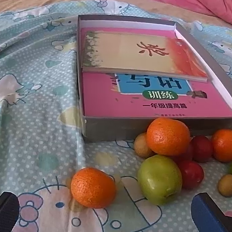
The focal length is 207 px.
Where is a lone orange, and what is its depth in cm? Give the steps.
Location: (93, 188)
Endpoints: (71, 180), (115, 196)
Span in pixels = √((115 - 71)² + (196 - 180)²) = 47 px
Actual span ≈ 3.9 cm
Distance from the camera = focal length · actual span / span in pixels = 207 · 3.9 / 47 = 17.2 cm
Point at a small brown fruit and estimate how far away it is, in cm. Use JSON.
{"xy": [228, 185], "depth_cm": 18.1}
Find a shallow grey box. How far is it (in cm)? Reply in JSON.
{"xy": [111, 129], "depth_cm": 21.4}
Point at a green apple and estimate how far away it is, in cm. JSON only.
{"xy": [159, 179], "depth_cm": 16.5}
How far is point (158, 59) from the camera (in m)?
0.32
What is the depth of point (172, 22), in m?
0.41
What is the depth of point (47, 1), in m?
0.50
